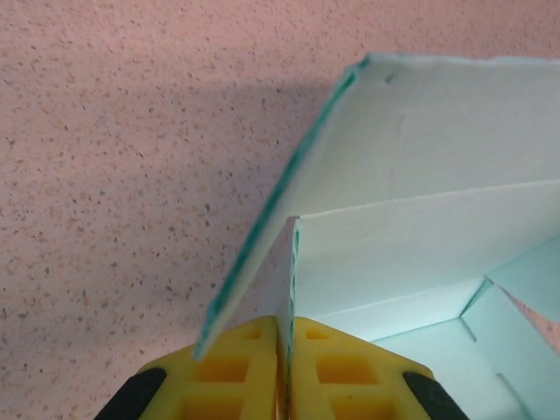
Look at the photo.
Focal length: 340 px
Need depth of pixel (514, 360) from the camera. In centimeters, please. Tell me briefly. The depth of pixel (514, 360) is 19.1 cm.
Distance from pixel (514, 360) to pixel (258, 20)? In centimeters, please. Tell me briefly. The segment joining pixel (258, 20) and pixel (514, 360) has a length of 32.7 cm.
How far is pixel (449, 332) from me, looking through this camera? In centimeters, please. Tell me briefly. The camera sees pixel (449, 332) at a depth of 20.8 cm.
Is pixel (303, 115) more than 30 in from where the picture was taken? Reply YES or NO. NO
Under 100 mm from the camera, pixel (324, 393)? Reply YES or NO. YES
